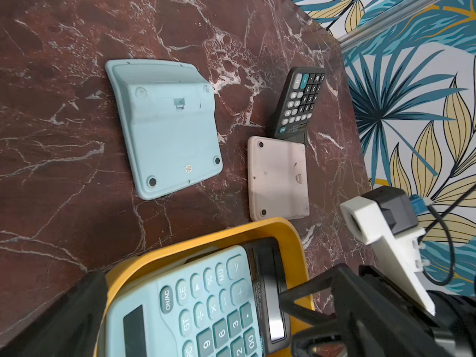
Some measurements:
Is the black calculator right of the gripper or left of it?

Right

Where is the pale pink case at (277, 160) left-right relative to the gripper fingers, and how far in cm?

Right: 9.1 centimeters

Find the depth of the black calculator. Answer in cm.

40.4 centimeters

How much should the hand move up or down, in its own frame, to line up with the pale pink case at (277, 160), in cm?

Down: 9.9 centimeters

